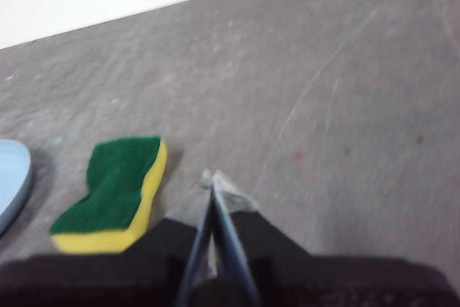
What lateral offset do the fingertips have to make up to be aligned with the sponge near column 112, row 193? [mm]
left: 78 mm
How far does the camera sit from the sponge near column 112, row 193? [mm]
286 mm
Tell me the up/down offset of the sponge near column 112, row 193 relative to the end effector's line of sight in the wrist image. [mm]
down: 89 mm
